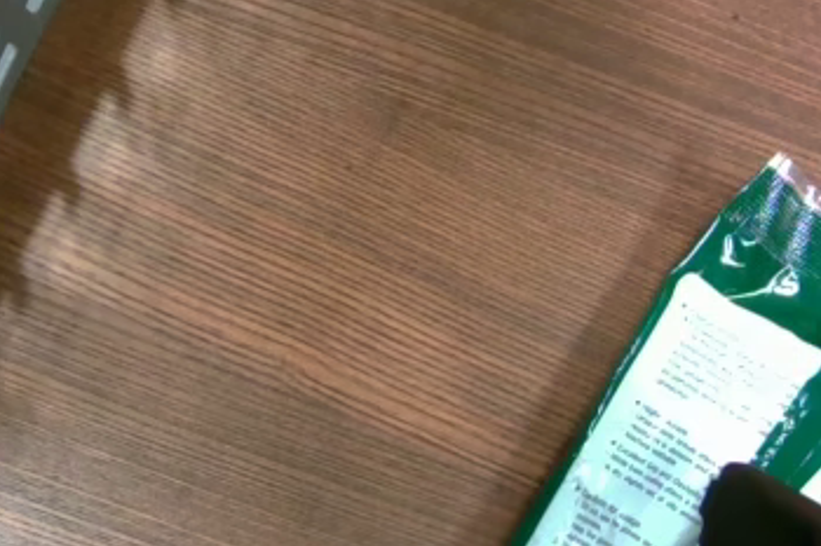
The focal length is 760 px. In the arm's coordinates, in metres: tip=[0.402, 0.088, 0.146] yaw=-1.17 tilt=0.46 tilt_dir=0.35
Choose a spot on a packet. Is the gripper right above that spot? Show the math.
Packet: at (812, 366)
Going straight down, the gripper lands at: (292, 347)
Gap right in the image ≈ 0.168 m
Gap up in the image ≈ -0.004 m
Image right, in the arm's axes = (cos(yaw), sin(yaw)) = (cos(-1.17), sin(-1.17)) = (0.390, -0.921)
Image up, in the arm's axes = (-sin(yaw), cos(yaw)) = (0.921, 0.390)
Move = gap right × image right + gap up × image up = 0.168 × (0.390, -0.921) + (-0.004) × (0.921, 0.390) = (0.062, -0.156) m
Goal = tip + move = (0.402, 0.088) + (0.062, -0.156) = (0.464, -0.068) m
Distance to move = √(0.062² + (-0.156)²) = 0.168 m
Lined up (within 0.02 m)? 0.168 ≥ 0.02, so no
